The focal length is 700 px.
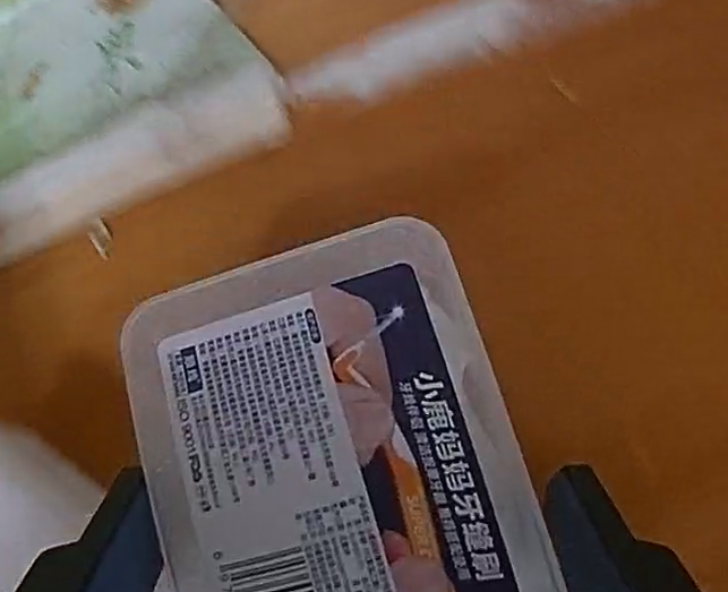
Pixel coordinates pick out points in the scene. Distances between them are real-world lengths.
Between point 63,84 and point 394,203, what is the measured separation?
0.114 metres

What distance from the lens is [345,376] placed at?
0.331 feet

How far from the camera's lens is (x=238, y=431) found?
99 millimetres

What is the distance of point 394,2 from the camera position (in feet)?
0.547

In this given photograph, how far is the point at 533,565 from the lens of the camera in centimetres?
9.1

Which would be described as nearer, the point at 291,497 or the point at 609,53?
the point at 291,497

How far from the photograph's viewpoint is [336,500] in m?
0.094

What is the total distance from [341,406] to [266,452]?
0.013 metres

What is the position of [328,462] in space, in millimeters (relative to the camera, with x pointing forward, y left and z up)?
(96, 5, -23)

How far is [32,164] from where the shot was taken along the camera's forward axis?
0.182 m

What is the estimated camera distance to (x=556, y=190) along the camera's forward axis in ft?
0.460

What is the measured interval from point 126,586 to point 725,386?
0.358 ft

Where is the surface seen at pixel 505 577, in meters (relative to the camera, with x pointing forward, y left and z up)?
(0.090, -0.020, -0.039)

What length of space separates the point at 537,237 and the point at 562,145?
0.072 ft

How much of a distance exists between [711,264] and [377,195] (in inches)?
2.84

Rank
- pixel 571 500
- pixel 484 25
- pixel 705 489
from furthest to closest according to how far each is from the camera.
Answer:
pixel 484 25
pixel 705 489
pixel 571 500

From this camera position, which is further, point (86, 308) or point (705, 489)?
point (86, 308)

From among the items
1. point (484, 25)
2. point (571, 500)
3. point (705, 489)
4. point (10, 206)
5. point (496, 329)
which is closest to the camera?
point (571, 500)

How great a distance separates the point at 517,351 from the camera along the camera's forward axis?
0.133 metres

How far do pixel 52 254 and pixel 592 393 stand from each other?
5.38 inches

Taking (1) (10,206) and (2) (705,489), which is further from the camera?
(1) (10,206)

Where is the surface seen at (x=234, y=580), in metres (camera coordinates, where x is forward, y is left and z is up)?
(0.092, 0.018, -0.040)

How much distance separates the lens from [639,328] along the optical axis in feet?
0.418
